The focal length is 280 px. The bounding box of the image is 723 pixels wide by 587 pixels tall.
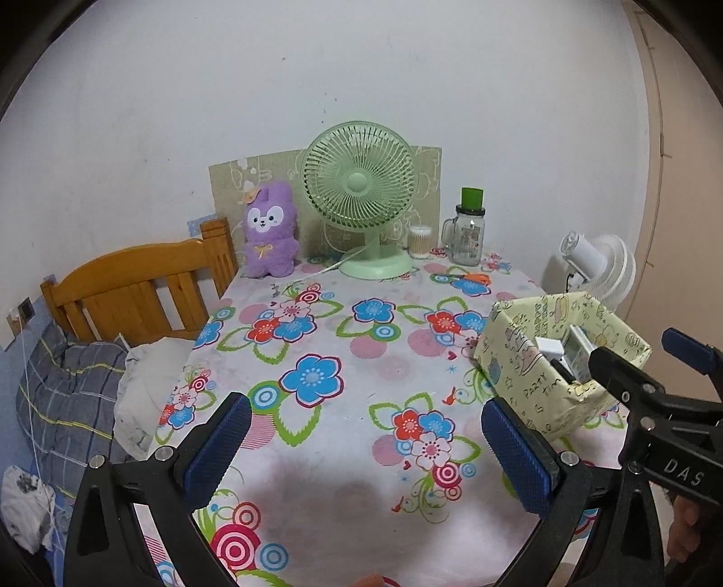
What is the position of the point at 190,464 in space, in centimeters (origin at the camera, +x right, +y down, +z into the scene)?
(-5.1, 4.4, 6.1)

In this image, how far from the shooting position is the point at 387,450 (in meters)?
0.26

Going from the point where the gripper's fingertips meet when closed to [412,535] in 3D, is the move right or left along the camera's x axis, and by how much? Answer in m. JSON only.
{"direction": "right", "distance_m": 0.041}

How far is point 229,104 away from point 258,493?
0.76m

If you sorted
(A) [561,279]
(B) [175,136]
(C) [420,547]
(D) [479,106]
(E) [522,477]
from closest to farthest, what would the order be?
(E) [522,477], (C) [420,547], (B) [175,136], (D) [479,106], (A) [561,279]

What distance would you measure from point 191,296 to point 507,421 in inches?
32.42

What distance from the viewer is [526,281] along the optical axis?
567 millimetres

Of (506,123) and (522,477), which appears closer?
(522,477)

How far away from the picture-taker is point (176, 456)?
0.06 m

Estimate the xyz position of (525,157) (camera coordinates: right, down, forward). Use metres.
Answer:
(0.473, -0.466, 0.621)

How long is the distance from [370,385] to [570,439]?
0.26 meters

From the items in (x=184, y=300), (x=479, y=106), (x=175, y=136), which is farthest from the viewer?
(x=184, y=300)

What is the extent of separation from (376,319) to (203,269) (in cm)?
53.5

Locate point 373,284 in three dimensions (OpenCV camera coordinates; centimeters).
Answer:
(1.8, -6.4, 56.7)

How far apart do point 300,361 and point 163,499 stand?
13.31 inches

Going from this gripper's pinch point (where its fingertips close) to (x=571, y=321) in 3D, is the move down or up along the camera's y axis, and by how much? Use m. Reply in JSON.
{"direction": "up", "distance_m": 0.026}

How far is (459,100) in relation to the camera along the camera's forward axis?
530mm

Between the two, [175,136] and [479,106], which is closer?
[175,136]

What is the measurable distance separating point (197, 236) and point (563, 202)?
1131 millimetres

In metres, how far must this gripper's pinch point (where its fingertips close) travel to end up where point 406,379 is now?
0.23

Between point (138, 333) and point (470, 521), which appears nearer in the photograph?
point (470, 521)

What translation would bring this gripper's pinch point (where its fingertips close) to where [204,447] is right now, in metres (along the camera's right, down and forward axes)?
(-0.050, 0.007, -0.061)

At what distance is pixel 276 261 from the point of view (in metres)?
0.60

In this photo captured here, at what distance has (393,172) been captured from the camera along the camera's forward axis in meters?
0.43

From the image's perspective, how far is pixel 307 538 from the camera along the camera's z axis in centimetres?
18.1

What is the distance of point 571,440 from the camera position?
0.765ft

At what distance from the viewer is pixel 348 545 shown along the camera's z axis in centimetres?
17.6
